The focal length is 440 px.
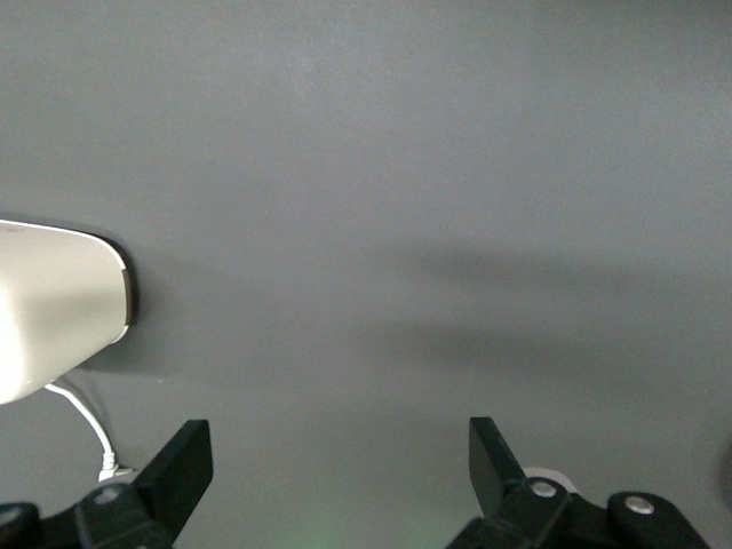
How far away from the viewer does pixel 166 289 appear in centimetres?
51.6

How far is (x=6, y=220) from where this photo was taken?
497 mm

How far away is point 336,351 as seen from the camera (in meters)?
0.52

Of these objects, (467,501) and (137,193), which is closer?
(137,193)

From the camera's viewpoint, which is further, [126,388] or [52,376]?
[126,388]

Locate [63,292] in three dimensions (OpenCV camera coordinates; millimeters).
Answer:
(-283, 12, 407)

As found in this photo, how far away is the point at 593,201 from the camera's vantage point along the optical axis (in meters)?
0.45

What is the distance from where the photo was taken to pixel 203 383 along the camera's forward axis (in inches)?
21.66

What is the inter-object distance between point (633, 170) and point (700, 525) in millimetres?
451

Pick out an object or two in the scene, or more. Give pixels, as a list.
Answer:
- white cord (86, 418)

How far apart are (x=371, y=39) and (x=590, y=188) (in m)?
0.26

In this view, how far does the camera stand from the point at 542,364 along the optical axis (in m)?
0.50

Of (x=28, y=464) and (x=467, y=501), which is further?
(x=28, y=464)

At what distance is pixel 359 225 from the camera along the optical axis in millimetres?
474

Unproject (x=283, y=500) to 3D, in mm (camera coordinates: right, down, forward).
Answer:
(-117, 298, 594)

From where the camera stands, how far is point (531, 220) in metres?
0.46

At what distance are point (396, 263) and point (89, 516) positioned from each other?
15.74 inches

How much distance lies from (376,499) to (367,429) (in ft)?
0.35
